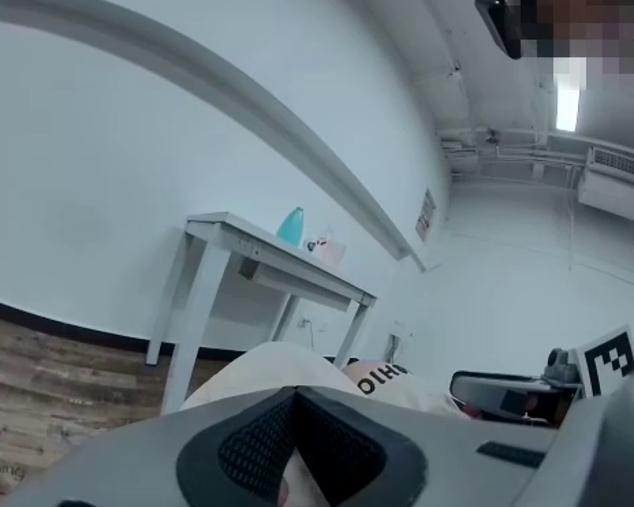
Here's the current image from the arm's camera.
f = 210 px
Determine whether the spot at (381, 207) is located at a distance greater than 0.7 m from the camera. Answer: yes
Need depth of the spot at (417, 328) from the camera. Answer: about 2.44 m
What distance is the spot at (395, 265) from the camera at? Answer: about 2.27 m
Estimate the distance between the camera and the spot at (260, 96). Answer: about 0.94 m
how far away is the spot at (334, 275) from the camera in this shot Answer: about 0.70 m
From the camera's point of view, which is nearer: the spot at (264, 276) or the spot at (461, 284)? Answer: the spot at (264, 276)
